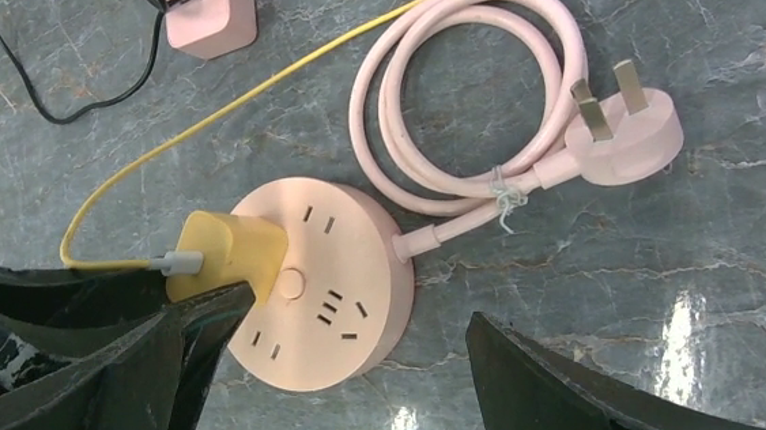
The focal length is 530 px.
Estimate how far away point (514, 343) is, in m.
0.11
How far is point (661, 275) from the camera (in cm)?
20.3
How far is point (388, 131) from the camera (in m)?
0.25
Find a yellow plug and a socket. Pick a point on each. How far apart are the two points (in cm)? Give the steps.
Yellow plug: at (242, 248), depth: about 22.4 cm
Socket: at (332, 317), depth: about 23.9 cm
Offset in the image plane: about 4.9 cm
Depth offset = 23.9 - 22.4 = 1.5 cm
Total distance = sqrt(offset in the image plane^2 + depth offset^2) = sqrt(4.9^2 + 1.5^2) = 5.1 cm
